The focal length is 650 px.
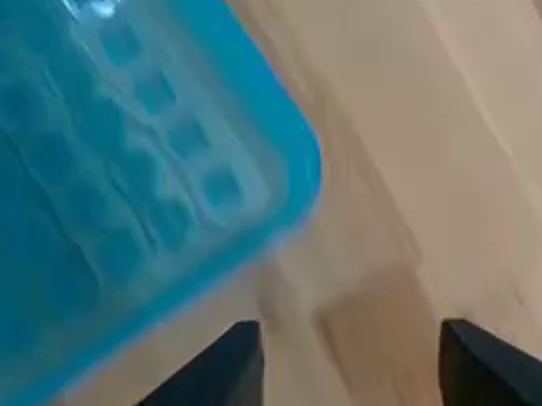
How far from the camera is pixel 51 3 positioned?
0.208 metres

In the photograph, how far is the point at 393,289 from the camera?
0.208 metres

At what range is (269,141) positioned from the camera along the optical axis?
21.1 cm

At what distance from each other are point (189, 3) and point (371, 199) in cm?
8.7

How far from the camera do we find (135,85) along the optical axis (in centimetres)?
20.6

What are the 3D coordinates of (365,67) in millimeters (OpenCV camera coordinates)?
(33, -47, 227)

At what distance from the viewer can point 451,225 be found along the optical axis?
0.715 ft

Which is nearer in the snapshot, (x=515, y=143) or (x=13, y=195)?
(x=13, y=195)

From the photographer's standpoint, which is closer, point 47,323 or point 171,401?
point 171,401

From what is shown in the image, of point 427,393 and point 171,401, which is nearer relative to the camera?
point 171,401

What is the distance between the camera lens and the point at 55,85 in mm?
202

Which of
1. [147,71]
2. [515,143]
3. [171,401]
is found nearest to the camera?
[171,401]

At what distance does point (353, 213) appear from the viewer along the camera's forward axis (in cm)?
21.2

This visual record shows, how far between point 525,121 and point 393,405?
0.368ft

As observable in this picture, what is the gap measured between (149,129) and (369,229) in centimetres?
7.6

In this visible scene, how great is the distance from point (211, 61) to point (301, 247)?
0.217ft

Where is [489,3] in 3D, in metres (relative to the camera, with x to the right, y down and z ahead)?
(0.081, -0.074, 0.244)

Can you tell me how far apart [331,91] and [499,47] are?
69 millimetres

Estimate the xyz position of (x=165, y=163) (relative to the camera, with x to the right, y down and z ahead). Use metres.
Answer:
(-0.032, -0.012, 0.202)

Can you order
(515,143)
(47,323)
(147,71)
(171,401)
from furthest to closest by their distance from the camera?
1. (515,143)
2. (147,71)
3. (47,323)
4. (171,401)

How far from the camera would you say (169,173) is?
0.201 m

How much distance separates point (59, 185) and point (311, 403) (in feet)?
0.324

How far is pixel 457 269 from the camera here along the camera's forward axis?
21.4cm
